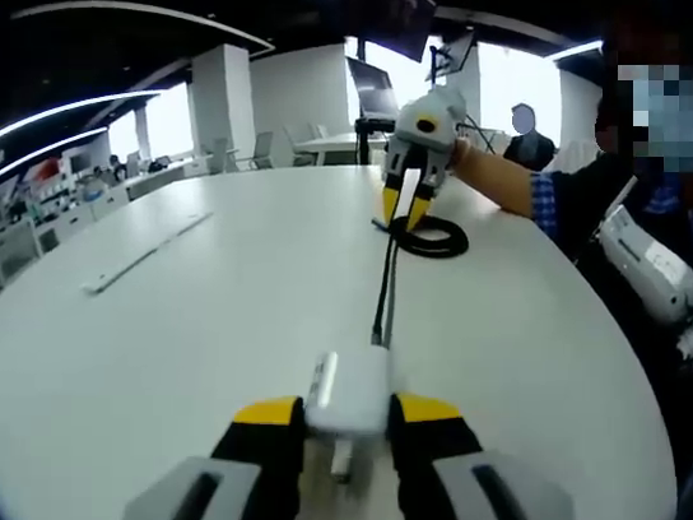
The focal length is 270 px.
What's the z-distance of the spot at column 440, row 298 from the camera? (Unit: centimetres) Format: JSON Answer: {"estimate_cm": 21.0}
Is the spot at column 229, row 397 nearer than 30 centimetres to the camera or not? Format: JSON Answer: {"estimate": true}
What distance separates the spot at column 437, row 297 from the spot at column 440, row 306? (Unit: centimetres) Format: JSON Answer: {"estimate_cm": 1.3}
